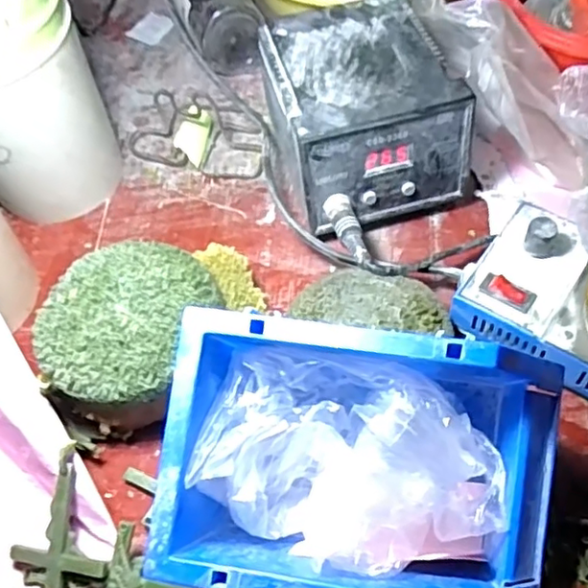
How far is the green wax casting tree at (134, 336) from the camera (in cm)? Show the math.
Endpoints: (165, 243), (75, 412)
Actual size ≈ 11.6 cm
Apparent size = sqrt((165 - 75)^2 + (412 - 243)^2) = 191 px
Focal length ≈ 610 px
Distance = focal length * actual size / apparent size = 610 * 11.6 / 191 = 37.0 cm
